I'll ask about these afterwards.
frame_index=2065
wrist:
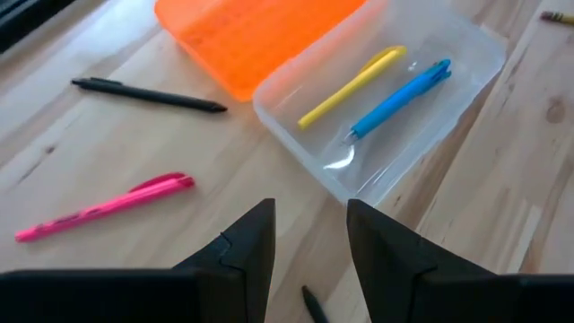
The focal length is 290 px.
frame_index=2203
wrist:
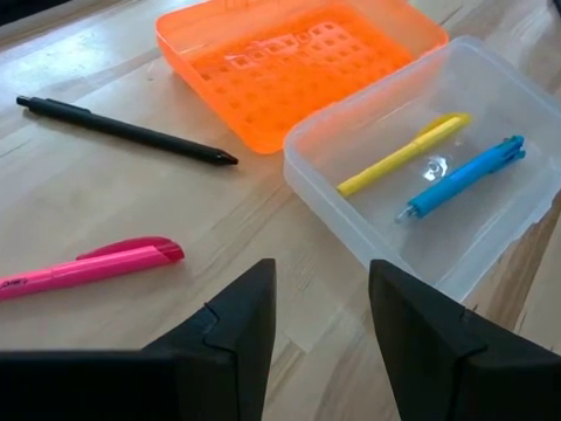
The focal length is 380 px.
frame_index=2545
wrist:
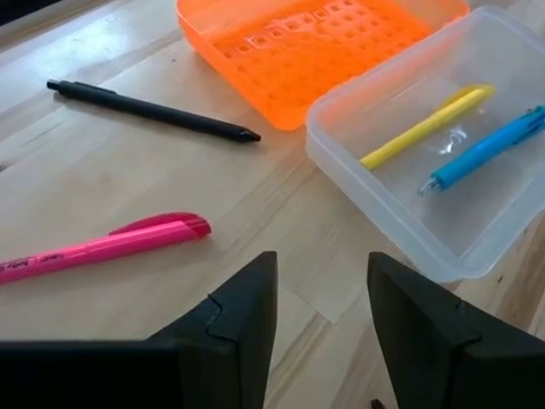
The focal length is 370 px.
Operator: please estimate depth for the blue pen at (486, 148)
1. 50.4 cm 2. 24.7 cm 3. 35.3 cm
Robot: 2.
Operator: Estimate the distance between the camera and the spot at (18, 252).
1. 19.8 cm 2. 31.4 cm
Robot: 1.
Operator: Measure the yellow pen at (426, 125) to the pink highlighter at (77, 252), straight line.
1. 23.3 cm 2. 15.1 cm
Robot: 1.
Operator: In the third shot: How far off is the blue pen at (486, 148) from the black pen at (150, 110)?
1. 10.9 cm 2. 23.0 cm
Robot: 2.
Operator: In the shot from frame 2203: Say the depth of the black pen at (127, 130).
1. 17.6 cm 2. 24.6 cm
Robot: 2.
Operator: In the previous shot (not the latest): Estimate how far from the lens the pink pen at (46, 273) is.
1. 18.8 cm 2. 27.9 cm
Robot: 1.
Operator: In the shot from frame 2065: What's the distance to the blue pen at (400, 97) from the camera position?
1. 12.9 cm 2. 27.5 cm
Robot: 2.
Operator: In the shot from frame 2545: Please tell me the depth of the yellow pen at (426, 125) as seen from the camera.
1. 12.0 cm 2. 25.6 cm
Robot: 2.
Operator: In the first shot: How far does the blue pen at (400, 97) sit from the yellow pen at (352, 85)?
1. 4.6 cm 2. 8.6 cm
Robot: 1.
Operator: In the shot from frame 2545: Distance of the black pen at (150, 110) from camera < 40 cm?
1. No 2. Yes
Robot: 2.
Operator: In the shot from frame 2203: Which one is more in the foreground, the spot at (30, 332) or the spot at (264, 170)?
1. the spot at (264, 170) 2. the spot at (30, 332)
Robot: 2.
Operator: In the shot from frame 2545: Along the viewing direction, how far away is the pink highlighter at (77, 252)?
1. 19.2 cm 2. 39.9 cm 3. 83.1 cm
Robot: 1.
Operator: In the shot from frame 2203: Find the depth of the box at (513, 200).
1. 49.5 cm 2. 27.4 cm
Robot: 2.
